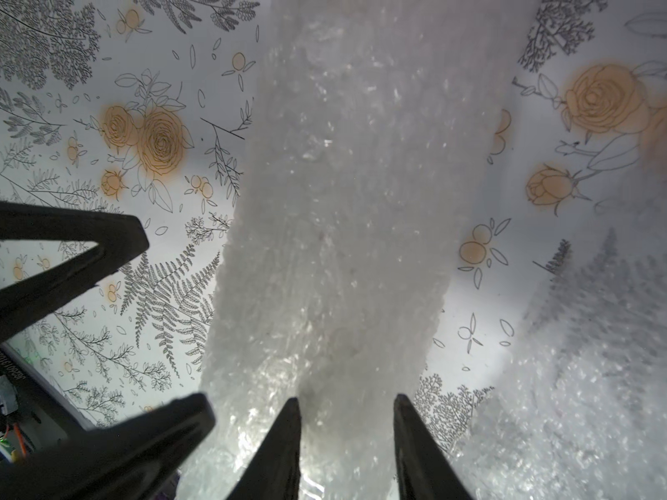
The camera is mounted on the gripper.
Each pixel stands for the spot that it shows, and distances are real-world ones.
what is distance between pixel [33, 256] and pixel [620, 296]
Reply in plain English.
The actual distance between pixel [33, 256] and pixel [620, 296] is close to 42.0 cm.
Tell me how far it is between pixel [114, 182] and pixel [481, 391]. Reply in plain English.
Pixel [114, 182] and pixel [481, 391] are 28.3 cm apart.
What distance is there between pixel [517, 110] and pixel [22, 133]? Reply in plain English.
The distance from pixel [517, 110] to pixel [22, 133] is 36.4 cm.
Could you estimate how far pixel [517, 110] is from the camera? Reply in plain English.
The range from the camera to pixel [517, 110] is 13.1 cm.
Given 10 cm, is pixel [33, 256] nearer the camera than that?
No.
Determine whether pixel [481, 391] is positioned farther from the camera than pixel [114, 182].
No.
From the camera, how far is pixel [22, 133]? Reply in plain English.
By my estimate, pixel [22, 133] is 24.2 cm from the camera.
Does pixel [620, 296] sit beyond the 10 cm mark from the camera?
Yes.
